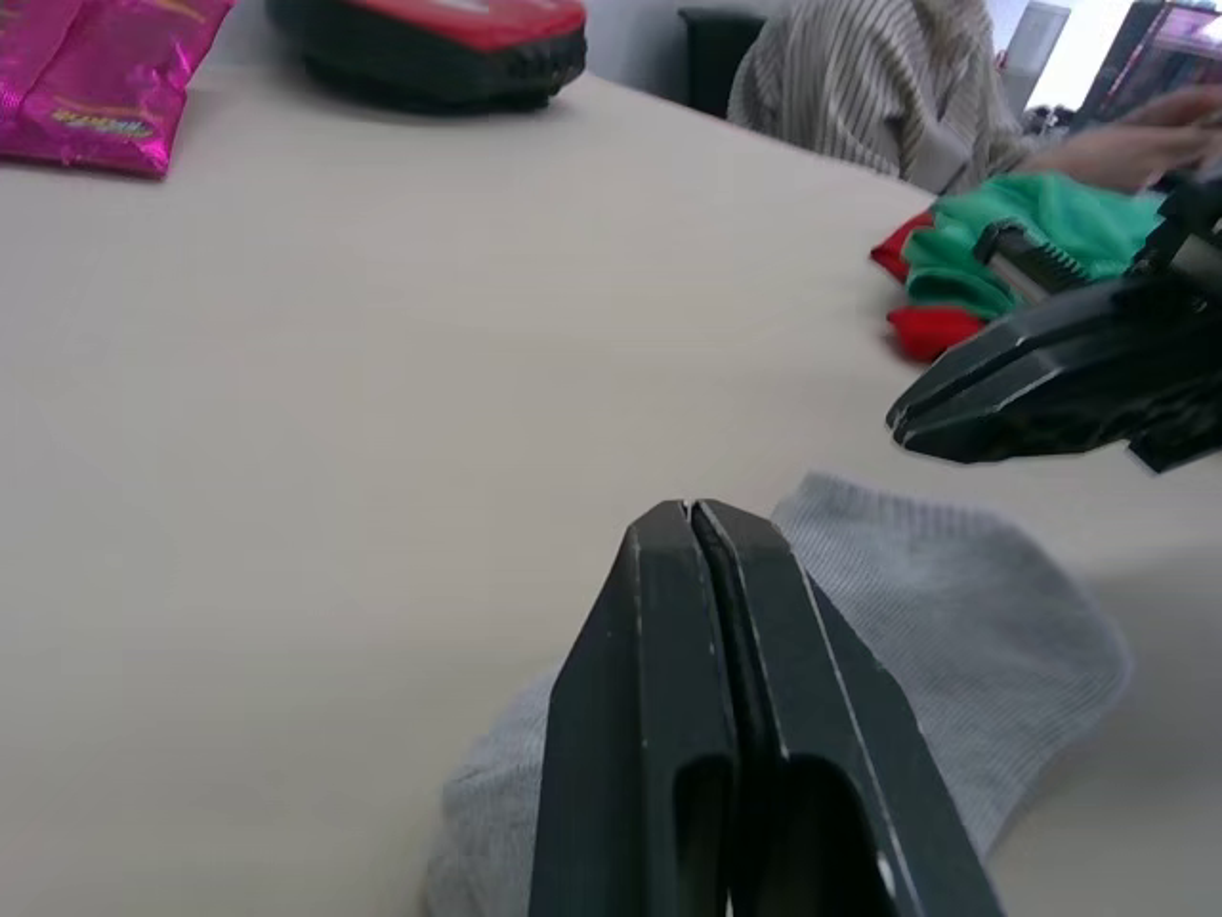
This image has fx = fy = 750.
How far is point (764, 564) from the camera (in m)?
0.074
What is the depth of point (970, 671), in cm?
18.5
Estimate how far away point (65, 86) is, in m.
0.374
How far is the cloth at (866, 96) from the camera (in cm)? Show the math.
Real span ≈ 32.2 cm
Edges: (732, 96), (1001, 96)
Apparent span = 1001 − 732 = 269 px
Distance from the camera = focal length × real span ÷ apparent span = 750 × 32.2 ÷ 269 = 89.8 cm
